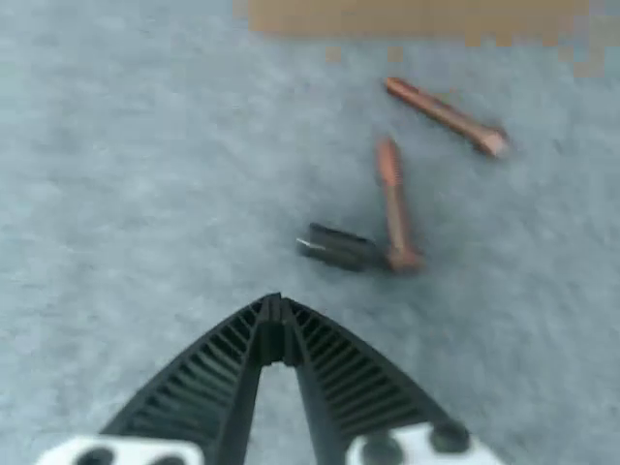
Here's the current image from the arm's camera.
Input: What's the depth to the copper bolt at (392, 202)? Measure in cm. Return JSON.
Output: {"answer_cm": 23}
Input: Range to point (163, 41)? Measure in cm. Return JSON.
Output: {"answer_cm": 27}
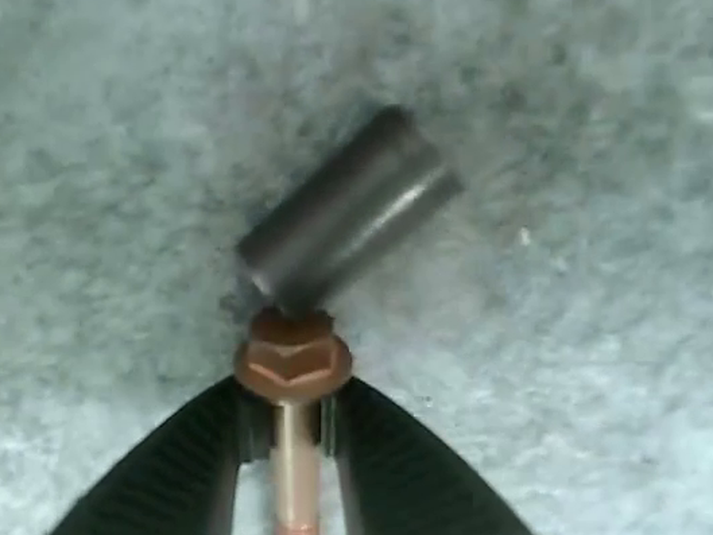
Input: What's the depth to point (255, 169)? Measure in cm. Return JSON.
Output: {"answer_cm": 10}
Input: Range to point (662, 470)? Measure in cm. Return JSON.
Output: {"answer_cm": 16}
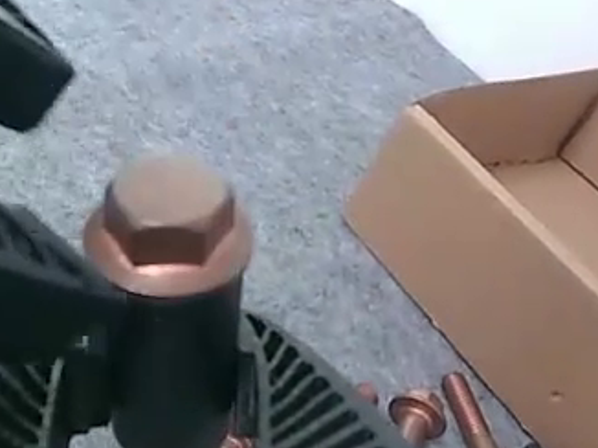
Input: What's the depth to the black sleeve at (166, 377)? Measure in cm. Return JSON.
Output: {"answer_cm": 11}
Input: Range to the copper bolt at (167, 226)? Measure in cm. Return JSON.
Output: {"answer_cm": 10}
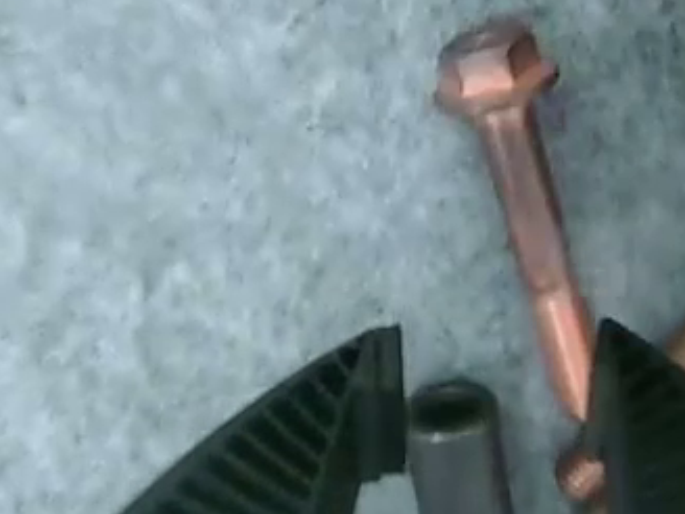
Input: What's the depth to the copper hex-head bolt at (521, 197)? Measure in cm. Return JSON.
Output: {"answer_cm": 16}
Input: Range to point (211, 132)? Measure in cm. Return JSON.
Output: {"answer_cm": 16}
